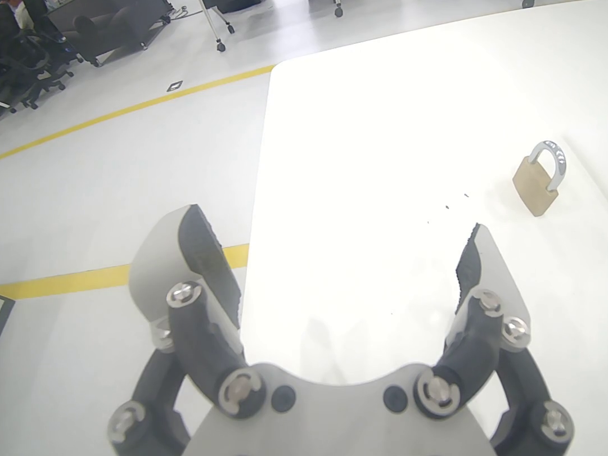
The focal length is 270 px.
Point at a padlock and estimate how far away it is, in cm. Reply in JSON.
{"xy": [536, 188], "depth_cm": 24.1}
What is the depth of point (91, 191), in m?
1.572
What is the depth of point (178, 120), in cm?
179.6
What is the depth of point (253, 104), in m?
1.689
